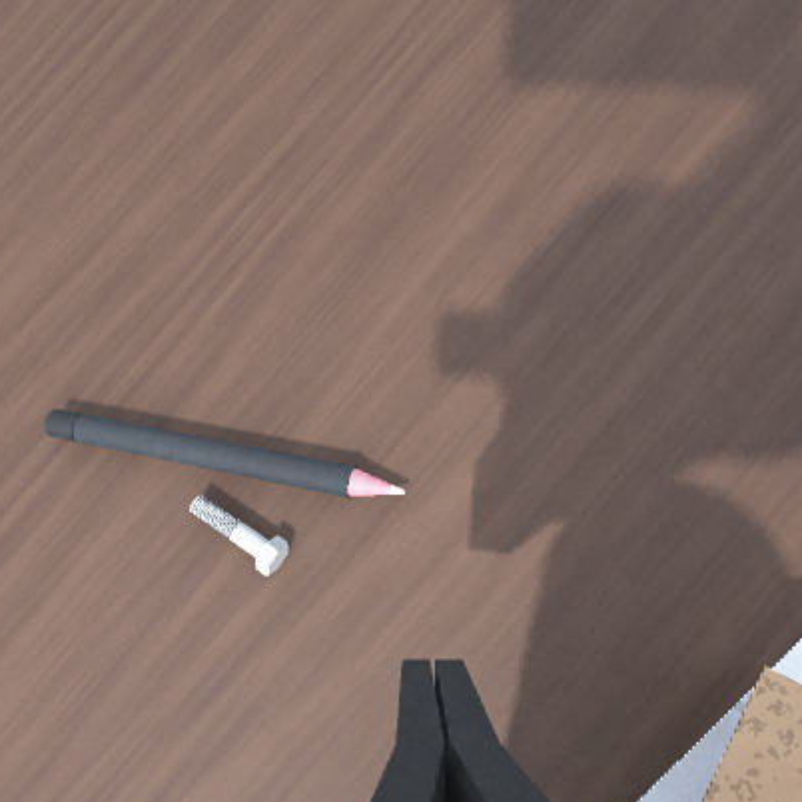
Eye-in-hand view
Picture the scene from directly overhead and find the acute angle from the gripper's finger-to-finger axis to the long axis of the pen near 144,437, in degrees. 13 degrees.
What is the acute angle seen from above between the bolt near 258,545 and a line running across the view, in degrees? 32 degrees.
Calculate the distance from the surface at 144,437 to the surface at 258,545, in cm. 4.7 centimetres.
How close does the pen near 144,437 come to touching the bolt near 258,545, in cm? 0.8 centimetres.
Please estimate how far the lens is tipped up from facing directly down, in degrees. 17 degrees.
